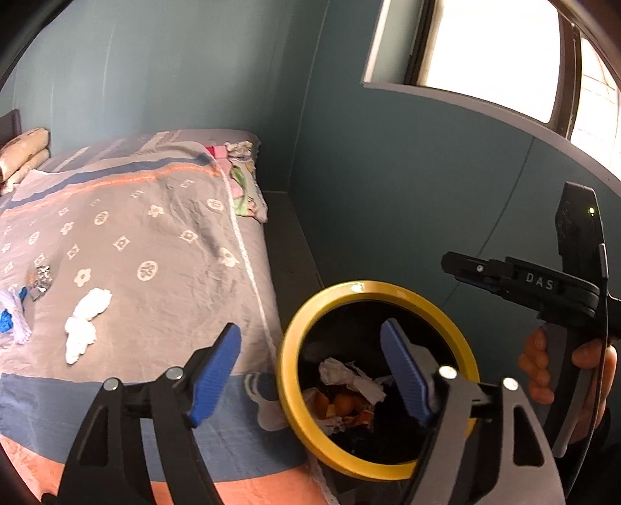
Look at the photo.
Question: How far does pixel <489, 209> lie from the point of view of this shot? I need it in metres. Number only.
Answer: 0.327

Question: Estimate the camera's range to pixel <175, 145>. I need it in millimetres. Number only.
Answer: 701

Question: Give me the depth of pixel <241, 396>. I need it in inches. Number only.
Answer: 9.5

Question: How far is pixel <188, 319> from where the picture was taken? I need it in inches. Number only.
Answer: 12.0

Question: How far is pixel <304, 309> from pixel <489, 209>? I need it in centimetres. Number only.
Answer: 35.9

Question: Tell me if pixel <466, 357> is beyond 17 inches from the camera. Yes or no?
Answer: No

